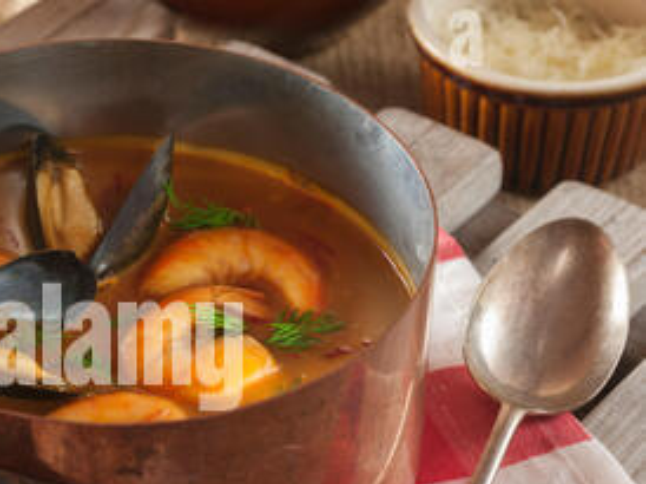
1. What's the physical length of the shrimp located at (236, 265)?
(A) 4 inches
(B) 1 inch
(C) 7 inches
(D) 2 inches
D
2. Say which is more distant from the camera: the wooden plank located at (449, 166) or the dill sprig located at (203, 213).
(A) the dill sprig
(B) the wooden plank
B
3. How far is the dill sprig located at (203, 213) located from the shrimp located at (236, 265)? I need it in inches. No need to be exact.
1 inch.
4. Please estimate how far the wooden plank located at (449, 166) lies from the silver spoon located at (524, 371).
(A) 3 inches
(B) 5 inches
B
